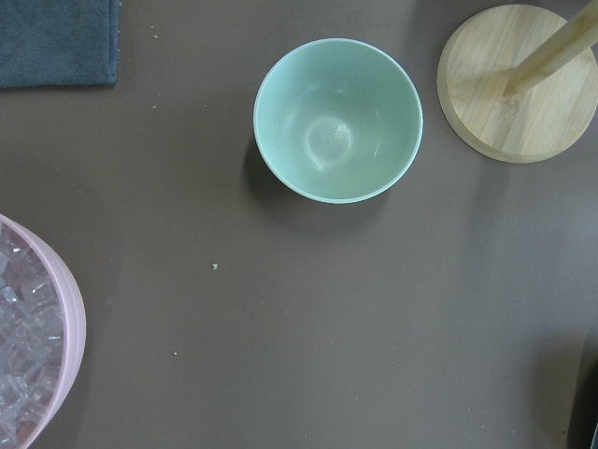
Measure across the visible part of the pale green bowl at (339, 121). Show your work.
Physical size ≈ 13.3 cm
Edge pixels: (278, 61), (396, 179)
Apparent size = √((396 - 278)² + (179 - 61)²) = 167 px
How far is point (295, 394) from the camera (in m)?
0.376
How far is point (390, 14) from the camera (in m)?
0.412
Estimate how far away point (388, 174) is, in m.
0.350
